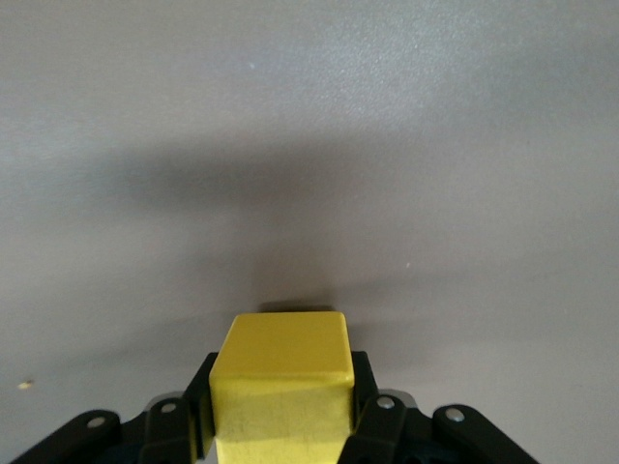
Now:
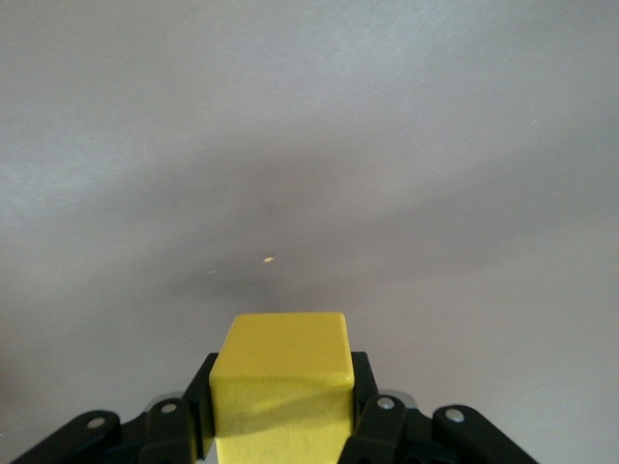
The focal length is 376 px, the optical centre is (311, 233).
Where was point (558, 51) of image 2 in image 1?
[446, 177]
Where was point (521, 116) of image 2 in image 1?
[390, 254]
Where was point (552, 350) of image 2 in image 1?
out of view
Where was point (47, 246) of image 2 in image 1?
out of view
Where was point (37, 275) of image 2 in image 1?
out of view
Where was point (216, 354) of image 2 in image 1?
on the gripper
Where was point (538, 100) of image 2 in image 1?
[414, 236]
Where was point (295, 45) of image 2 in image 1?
[65, 100]
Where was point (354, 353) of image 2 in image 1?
on the gripper
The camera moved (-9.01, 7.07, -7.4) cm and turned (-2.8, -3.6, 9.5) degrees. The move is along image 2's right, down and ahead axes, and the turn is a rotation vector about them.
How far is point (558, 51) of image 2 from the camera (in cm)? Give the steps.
In image 1: (446, 177)
Lens distortion: small
Corrected for the turn = (446, 177) rotated by (2.8, 3.6, -9.5) degrees = (462, 132)
Disparity in x = 462 − 558 = -96 px
Pixels from centre = 462 − 311 = 151 px
Depth = (focal length × move right − pixels from centre × move ahead) ÷ disparity = (376 × (-9.01) − 151 × (-7.4)) ÷ (-96) = (-3387.76 − (-1117.4)) ÷ (-96) = -2270.36 ÷ (-96) = 23.6 cm
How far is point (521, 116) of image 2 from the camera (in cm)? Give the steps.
In image 1: (390, 254)
Lens distortion: small
Corrected for the turn = (390, 254) rotated by (2.8, 3.6, -9.5) degrees = (416, 220)
Disparity in x = 416 − 521 = -105 px
Pixels from centre = 416 − 311 = 105 px
Depth = (focal length × move right − pixels from centre × move ahead) ÷ disparity = (376 × (-9.01) − 105 × (-7.4)) ÷ (-105) = (-3387.76 − (-777)) ÷ (-105) = -2610.76 ÷ (-105) = 24.9 cm
